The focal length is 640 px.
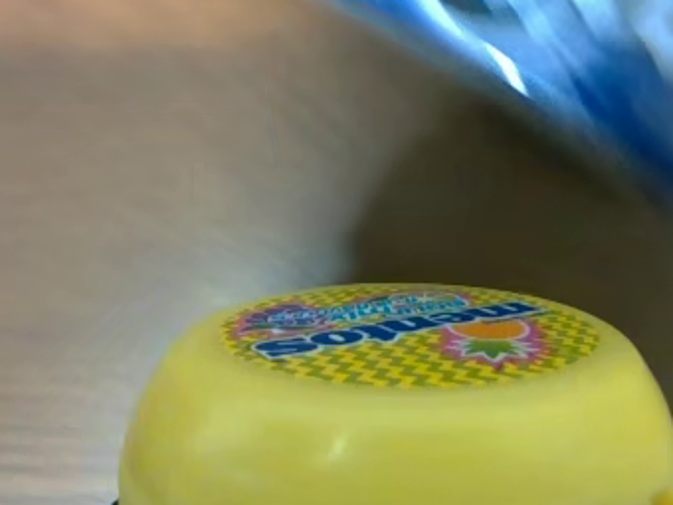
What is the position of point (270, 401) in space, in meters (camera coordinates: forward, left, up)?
(0.064, 0.006, -0.015)

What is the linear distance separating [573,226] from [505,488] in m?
0.055

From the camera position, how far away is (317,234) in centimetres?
11.3

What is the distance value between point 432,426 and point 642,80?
0.050 meters

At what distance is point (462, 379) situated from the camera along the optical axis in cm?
6.6

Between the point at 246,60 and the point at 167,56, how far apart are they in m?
0.015

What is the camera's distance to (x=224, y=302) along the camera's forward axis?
119mm

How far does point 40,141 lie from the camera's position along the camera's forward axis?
12.6 cm

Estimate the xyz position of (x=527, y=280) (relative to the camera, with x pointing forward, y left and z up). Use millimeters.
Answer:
(104, -32, -5)

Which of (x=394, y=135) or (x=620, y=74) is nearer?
(x=620, y=74)

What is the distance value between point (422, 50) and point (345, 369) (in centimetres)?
5.9

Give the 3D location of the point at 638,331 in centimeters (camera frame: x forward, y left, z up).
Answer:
(10.0, -4.9, -1.3)

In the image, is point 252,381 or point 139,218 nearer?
point 252,381

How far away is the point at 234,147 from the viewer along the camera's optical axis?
0.116m

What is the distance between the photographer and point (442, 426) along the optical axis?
0.061m

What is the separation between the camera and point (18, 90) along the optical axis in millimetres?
126

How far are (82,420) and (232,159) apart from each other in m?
0.061

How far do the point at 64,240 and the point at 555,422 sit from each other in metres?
0.099

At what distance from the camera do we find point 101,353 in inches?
5.00

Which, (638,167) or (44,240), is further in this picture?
(44,240)

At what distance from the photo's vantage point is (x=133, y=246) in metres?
0.123

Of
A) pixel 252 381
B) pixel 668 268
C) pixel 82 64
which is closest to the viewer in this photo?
pixel 252 381

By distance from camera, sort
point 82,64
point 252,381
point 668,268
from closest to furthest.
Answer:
point 252,381 < point 668,268 < point 82,64
